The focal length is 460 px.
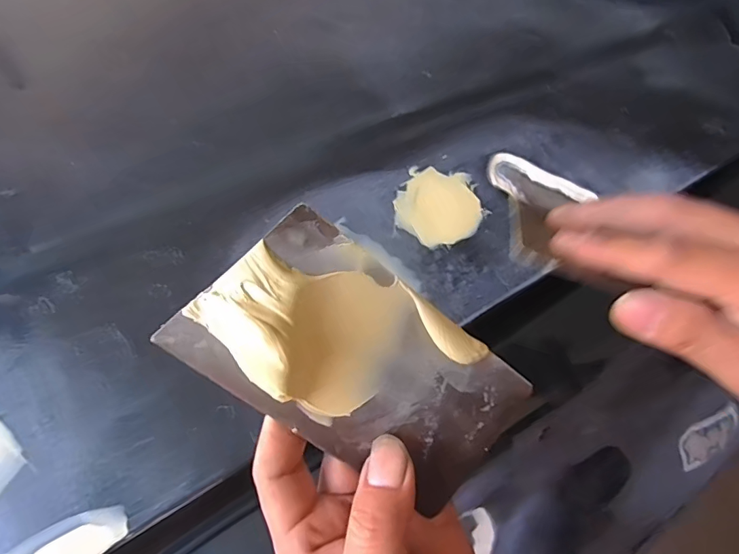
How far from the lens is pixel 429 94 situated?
0.472 metres

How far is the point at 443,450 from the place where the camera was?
0.645 feet

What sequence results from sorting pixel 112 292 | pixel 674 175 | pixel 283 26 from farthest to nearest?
pixel 283 26 → pixel 674 175 → pixel 112 292

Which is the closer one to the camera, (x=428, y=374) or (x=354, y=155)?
(x=428, y=374)

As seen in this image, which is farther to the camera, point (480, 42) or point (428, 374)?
point (480, 42)

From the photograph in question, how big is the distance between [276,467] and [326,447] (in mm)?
21

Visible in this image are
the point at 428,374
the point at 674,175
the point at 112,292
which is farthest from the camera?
the point at 674,175

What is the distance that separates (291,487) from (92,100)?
507mm

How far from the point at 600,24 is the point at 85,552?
69.2cm

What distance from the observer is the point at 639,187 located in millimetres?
389

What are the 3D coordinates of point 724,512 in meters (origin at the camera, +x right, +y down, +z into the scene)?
(1.048, 0.695, 1.348)

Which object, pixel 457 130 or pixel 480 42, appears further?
pixel 480 42

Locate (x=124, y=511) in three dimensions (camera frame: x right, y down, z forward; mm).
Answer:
(-141, 135, 262)

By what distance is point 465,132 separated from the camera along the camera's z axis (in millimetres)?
437

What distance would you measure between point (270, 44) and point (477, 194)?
1.104 ft

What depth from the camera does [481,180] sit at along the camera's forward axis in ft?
1.302

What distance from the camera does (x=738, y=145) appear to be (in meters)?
0.422

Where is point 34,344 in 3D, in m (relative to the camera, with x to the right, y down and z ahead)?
(-0.243, 0.049, 0.330)

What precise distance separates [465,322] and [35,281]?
0.336 meters

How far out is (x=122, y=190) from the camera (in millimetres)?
412

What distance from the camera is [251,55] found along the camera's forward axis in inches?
20.95

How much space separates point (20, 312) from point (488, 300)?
350mm

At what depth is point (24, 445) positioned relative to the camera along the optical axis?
0.288m
